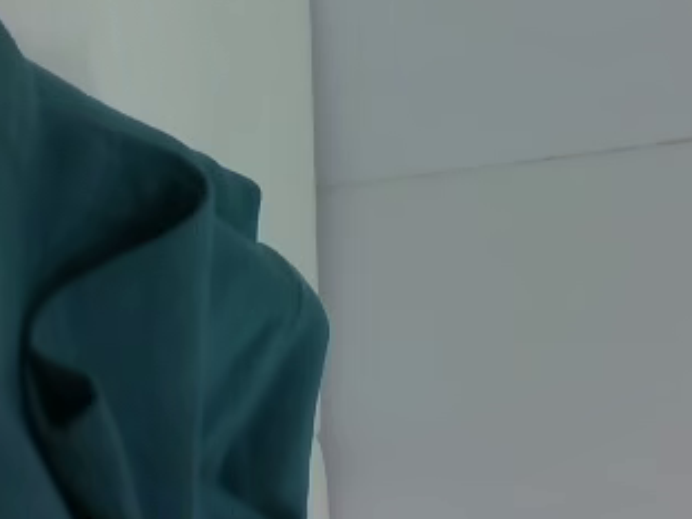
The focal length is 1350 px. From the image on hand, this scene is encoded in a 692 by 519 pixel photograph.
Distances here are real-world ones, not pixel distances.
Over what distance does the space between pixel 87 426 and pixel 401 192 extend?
2.294ft

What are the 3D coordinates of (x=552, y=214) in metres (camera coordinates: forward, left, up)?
(0.939, -0.139, 0.031)

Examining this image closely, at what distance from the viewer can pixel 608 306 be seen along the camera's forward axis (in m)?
0.905

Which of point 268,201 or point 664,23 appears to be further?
point 664,23

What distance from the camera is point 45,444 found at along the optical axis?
0.279 m

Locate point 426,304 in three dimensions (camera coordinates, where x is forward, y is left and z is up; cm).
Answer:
(93.0, -5.4, -3.0)

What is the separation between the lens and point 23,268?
0.300m

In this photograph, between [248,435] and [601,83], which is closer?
[248,435]

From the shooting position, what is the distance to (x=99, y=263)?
318 millimetres

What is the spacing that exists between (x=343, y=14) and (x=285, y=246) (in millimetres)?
277

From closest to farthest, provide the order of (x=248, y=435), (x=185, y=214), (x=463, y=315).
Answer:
(x=185, y=214), (x=248, y=435), (x=463, y=315)

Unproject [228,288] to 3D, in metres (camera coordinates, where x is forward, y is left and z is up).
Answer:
(0.372, 0.032, -0.008)

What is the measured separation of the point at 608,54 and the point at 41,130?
0.731 meters

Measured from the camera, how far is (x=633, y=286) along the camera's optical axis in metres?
0.908

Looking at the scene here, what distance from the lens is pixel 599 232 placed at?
0.928 meters

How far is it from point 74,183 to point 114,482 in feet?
0.242

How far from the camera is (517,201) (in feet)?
3.112

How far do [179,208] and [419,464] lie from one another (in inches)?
22.53

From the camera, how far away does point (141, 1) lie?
52.8 cm

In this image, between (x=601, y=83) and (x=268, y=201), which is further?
(x=601, y=83)

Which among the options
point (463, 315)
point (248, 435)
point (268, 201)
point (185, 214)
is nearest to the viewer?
point (185, 214)

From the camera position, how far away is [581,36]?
3.257ft

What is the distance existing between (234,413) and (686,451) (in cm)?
53.4
